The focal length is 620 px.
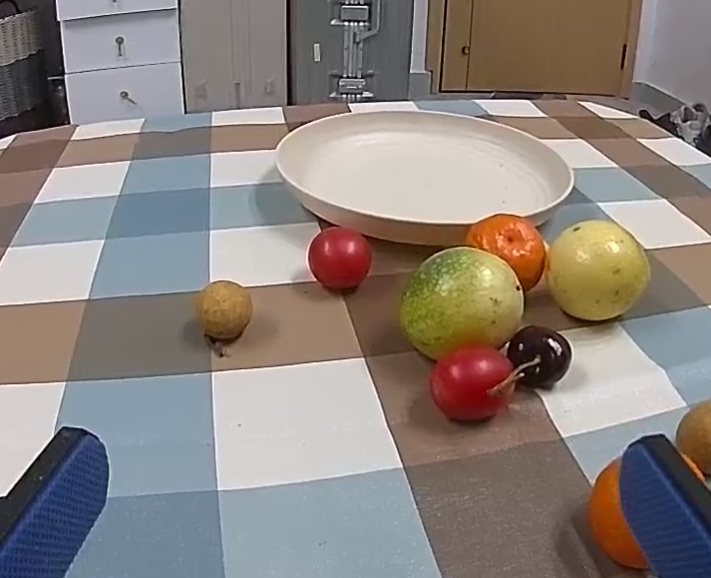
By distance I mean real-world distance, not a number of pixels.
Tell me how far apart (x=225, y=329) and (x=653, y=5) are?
260.4cm

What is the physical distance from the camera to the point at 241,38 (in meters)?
1.561

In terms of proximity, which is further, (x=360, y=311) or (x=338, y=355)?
(x=360, y=311)

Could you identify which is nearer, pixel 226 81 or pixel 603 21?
pixel 226 81

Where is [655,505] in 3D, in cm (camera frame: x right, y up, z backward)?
(5.3, -3.9, -9.4)

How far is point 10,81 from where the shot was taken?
1.488m

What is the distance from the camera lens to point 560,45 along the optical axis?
223.8 centimetres

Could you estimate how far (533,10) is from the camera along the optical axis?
2133 mm

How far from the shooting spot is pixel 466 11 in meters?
2.099

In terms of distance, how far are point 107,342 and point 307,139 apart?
0.740 feet

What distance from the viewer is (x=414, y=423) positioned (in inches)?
9.13

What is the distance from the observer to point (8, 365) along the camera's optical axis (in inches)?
9.72

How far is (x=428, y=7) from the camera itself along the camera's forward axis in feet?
6.785

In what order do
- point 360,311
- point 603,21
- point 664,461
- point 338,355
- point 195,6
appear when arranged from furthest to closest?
point 603,21, point 195,6, point 360,311, point 338,355, point 664,461

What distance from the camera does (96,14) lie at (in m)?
1.425

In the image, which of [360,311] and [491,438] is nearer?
[491,438]

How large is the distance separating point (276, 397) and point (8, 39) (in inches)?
66.16

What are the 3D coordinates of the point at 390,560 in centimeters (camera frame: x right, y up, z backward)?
(1.1, -8.6, -18.1)

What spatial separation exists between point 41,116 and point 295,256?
166.1 cm

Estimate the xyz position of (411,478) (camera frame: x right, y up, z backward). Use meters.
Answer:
(0.020, -0.067, -0.209)

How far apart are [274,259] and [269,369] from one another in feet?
0.300

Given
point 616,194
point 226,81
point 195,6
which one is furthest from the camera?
point 226,81

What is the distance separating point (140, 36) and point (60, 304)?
4.803ft
